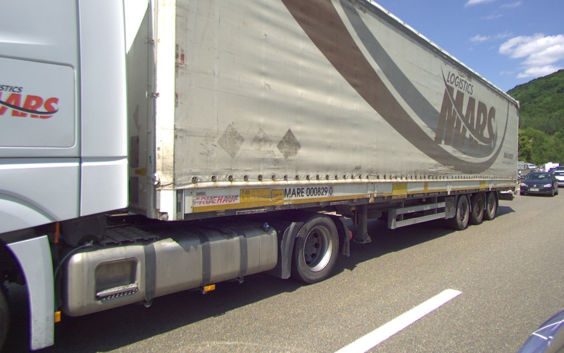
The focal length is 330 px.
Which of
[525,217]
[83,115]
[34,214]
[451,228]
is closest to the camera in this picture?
[34,214]

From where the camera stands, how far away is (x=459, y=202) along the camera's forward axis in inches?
326

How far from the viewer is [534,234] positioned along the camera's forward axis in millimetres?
7755

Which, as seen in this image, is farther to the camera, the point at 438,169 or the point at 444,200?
the point at 444,200

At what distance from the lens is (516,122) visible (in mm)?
11898

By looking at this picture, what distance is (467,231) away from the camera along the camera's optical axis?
26.6 feet

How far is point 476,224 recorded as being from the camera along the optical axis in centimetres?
921

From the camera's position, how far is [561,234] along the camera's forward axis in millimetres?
7967

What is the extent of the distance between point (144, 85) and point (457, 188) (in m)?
7.55

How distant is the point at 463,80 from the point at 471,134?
1.33 metres

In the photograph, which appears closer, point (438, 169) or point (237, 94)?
point (237, 94)

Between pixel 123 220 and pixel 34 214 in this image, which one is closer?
pixel 34 214

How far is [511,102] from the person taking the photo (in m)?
11.4

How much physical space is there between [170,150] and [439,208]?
6.28 m

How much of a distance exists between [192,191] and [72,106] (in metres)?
1.17

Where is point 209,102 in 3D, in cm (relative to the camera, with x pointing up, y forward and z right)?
(70, 321, -71)

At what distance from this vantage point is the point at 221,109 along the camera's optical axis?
3.31m

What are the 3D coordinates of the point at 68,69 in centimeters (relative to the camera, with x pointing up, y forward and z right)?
(78, 248, -162)

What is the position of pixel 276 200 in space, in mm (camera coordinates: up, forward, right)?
(-268, 3831, -67)

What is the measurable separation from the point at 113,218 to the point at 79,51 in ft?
6.71

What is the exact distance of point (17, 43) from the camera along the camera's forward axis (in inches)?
88.4

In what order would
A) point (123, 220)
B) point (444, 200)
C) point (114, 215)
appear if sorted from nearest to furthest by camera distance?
point (114, 215) < point (123, 220) < point (444, 200)

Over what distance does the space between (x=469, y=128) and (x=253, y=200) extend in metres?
7.04
